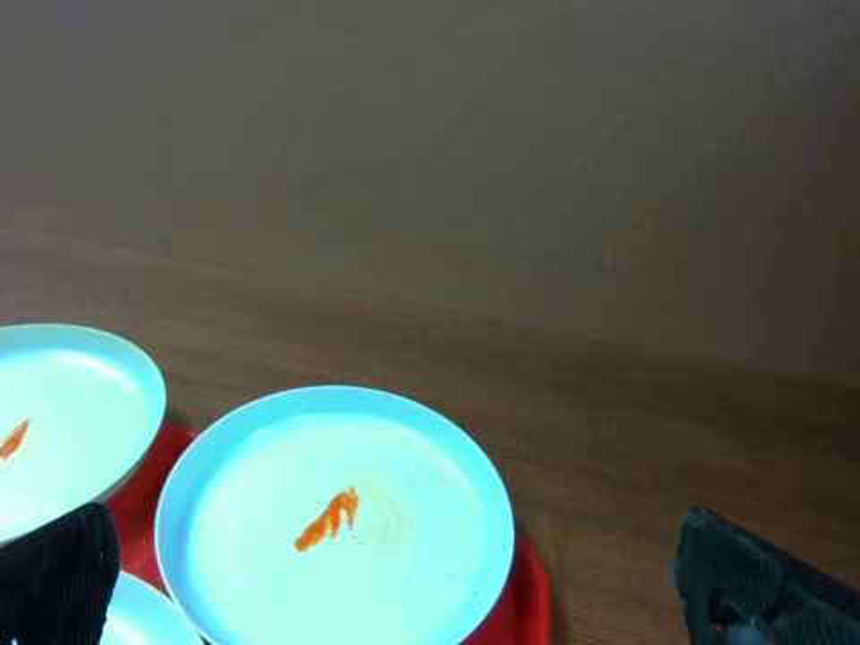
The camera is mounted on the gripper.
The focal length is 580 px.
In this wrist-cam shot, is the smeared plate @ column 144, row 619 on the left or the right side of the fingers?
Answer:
left
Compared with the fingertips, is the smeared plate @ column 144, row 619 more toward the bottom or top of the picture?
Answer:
bottom
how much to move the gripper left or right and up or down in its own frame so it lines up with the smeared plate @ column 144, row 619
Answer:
left: 11.0 cm / down: 15.1 cm
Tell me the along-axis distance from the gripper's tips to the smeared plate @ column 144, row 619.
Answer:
10.2 cm
